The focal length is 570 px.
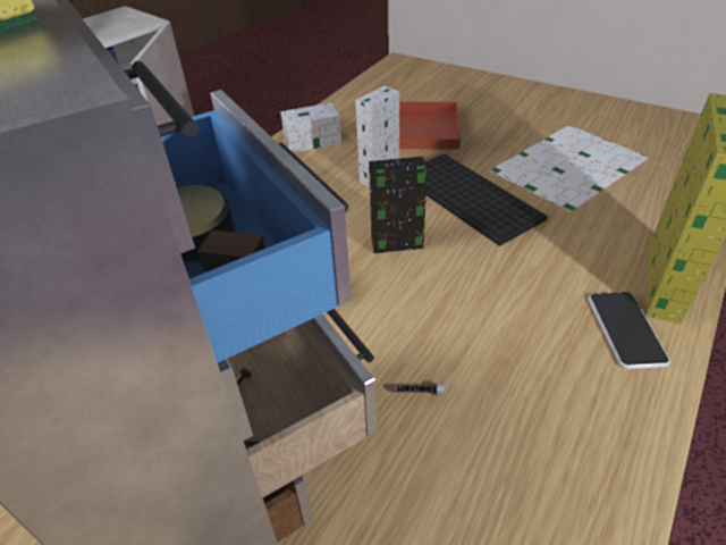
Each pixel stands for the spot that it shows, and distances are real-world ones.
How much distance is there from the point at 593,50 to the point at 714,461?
3.565 feet

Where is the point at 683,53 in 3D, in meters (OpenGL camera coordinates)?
(0.763, 0.520, -1.346)

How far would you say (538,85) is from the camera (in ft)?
5.095

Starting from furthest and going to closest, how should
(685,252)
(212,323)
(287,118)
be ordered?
(287,118) > (685,252) > (212,323)

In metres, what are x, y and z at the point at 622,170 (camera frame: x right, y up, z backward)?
(0.563, 0.221, -1.228)

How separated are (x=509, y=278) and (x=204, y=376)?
0.689 m

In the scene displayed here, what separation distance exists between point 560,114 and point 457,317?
77.0 cm

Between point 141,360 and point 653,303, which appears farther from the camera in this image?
point 653,303

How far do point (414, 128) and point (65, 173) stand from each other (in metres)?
1.186

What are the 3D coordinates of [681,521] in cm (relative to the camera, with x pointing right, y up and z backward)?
(74.4, -58.2, -132.1)

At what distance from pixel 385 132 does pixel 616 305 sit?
0.550 meters

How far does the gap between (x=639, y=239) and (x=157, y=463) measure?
0.940m

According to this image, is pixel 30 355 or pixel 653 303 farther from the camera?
pixel 653 303

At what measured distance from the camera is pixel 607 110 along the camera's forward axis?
1.432 m

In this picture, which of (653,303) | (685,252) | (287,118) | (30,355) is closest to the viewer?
(30,355)

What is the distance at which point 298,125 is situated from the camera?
4.245ft

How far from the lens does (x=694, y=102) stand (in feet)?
4.577

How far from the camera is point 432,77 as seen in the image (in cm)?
161.6

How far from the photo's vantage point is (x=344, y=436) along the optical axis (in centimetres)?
60.9

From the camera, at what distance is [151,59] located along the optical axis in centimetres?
175.7

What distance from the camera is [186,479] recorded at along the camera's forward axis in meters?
0.476

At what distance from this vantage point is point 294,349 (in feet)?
2.401

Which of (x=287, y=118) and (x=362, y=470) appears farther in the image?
(x=287, y=118)
